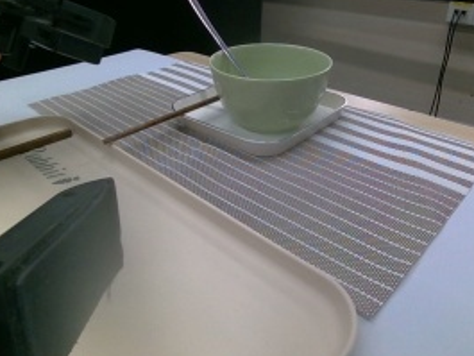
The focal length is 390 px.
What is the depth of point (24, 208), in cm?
28.1
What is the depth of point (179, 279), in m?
0.223
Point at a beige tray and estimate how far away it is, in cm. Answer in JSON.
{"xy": [220, 312], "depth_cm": 20.5}
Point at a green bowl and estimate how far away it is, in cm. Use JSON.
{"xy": [270, 99], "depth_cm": 34.5}
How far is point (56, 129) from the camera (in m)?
0.388
